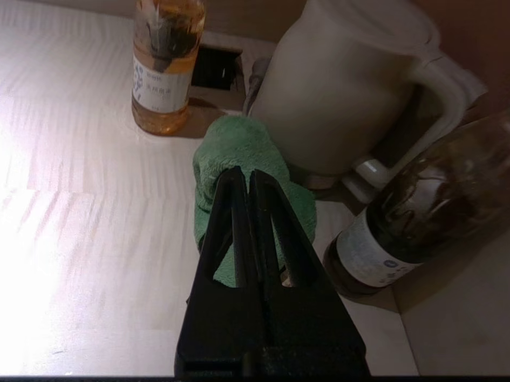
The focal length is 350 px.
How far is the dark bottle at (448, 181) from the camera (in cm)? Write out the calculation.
Actual size ~ 6.2 cm
Edge pixels: (427, 149), (480, 227)
Size in pixels = sqrt((480 - 427)**2 + (227 - 149)**2) = 94 px
Distance from the camera = focal length * actual size / size in pixels = 350 * 6.2 / 94 = 23.1 cm
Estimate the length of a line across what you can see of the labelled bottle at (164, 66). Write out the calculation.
Actual size ~ 6.0 cm
Edge pixels: (133, 65), (193, 67)
Size in pixels = sqrt((193 - 133)**2 + (67 - 65)**2) = 60 px
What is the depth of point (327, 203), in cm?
40.4
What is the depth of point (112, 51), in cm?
47.6
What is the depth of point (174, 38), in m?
0.315
